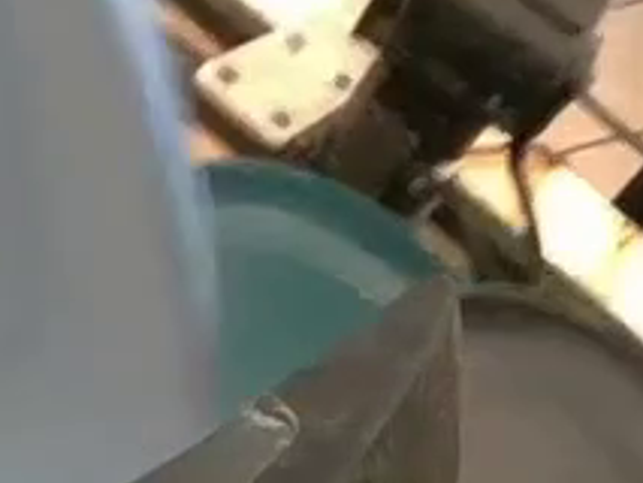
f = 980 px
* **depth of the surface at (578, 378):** 37.7 centimetres.
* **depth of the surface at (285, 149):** 43.6 centimetres.
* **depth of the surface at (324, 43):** 49.0 centimetres.
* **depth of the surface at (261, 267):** 38.5 centimetres.
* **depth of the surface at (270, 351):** 36.5 centimetres.
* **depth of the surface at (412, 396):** 7.9 centimetres.
